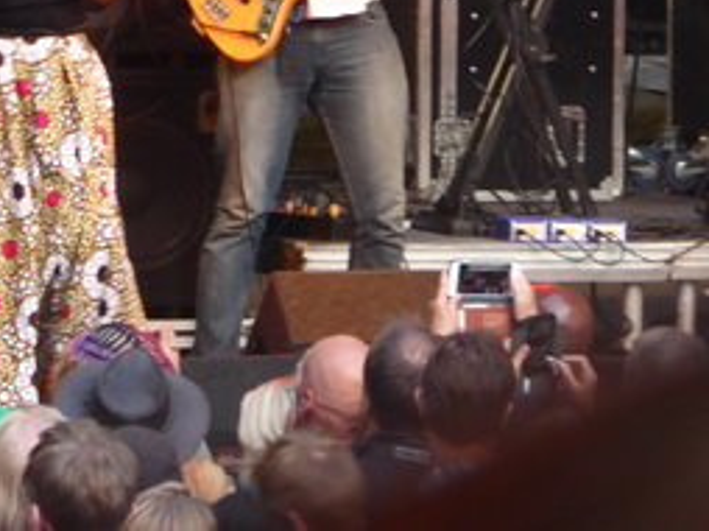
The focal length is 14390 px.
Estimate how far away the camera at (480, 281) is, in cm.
2650.0
